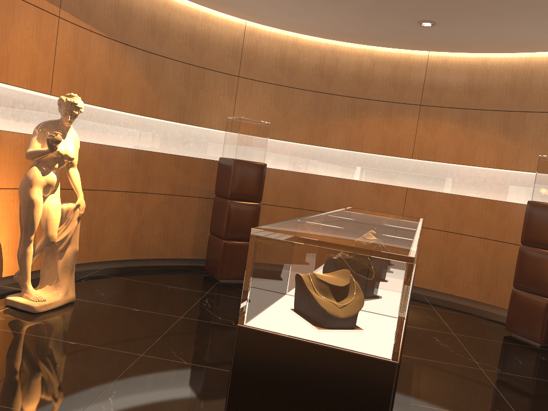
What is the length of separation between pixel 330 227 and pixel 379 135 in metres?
5.20

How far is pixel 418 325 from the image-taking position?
558 centimetres

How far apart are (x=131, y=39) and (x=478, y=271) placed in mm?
5193

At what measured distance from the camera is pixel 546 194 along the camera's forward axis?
18.0 feet

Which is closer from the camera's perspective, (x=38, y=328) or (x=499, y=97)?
(x=38, y=328)

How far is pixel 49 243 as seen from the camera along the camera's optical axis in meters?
4.40

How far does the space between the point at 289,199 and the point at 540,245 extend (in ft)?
10.6

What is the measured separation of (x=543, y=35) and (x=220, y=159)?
3914mm

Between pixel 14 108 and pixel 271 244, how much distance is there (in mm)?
3702

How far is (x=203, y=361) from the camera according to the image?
12.3 ft

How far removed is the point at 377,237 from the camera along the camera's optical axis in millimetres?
2228

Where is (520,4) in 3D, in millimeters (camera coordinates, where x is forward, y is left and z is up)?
(4900, -2334, 1900)

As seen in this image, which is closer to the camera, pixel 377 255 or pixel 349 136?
pixel 377 255

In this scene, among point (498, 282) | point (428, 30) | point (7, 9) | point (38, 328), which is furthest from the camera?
point (498, 282)

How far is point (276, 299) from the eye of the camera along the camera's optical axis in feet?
6.31

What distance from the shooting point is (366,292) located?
183 cm

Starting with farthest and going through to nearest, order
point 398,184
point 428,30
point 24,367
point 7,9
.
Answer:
point 398,184, point 428,30, point 7,9, point 24,367

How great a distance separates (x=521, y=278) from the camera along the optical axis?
5.62 m

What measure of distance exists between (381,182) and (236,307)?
3.12m

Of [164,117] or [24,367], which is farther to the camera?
[164,117]

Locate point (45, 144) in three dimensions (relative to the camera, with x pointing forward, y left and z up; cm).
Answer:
(426, 188, 50)

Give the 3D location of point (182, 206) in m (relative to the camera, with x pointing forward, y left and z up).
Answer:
(6.74, 1.19, -0.01)

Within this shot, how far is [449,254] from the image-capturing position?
701cm
